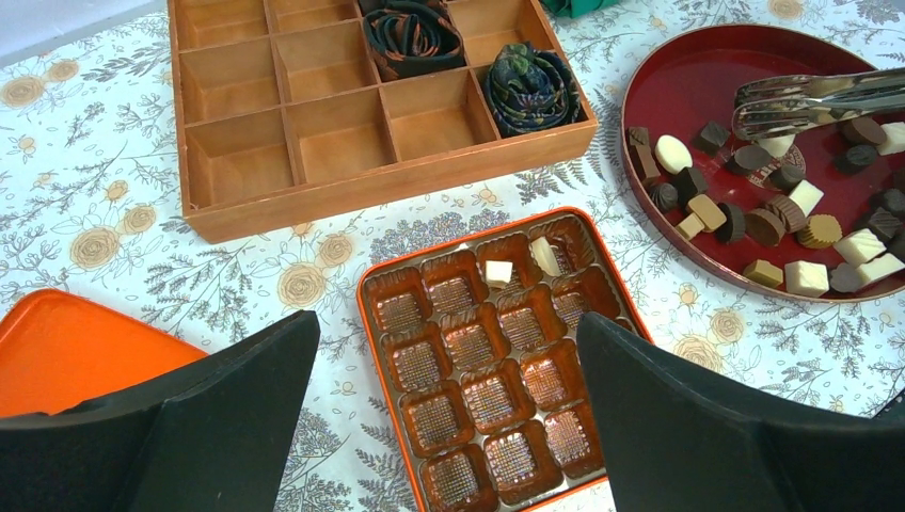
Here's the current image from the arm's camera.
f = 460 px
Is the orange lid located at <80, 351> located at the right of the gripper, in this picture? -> No
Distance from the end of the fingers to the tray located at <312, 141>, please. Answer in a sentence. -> The distance separating the tray located at <312, 141> from the fingertips is 33.3cm.
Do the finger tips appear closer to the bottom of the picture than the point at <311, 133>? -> Yes.
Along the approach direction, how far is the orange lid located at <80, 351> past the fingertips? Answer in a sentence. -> Only counting the approach direction, the orange lid located at <80, 351> is forward of the fingertip plane by 8.9cm.
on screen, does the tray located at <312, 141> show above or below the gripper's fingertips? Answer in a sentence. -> The tray located at <312, 141> appears above the gripper's fingertips in the photo.
